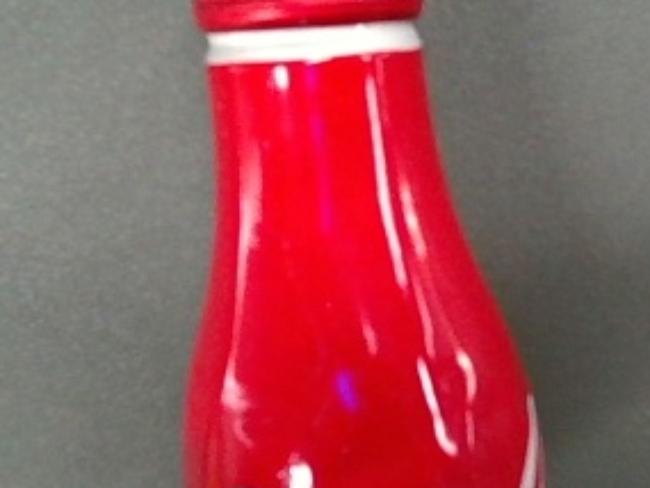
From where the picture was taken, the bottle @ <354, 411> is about 9.5 cm away.
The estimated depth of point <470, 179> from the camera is 14.2 cm.
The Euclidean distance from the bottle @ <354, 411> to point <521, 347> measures 6.0 cm.
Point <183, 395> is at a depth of 15.5 cm.
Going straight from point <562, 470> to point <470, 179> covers 5.5 cm.
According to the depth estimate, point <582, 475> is 15.2 cm from the camera.
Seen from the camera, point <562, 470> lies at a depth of 15.2 cm.
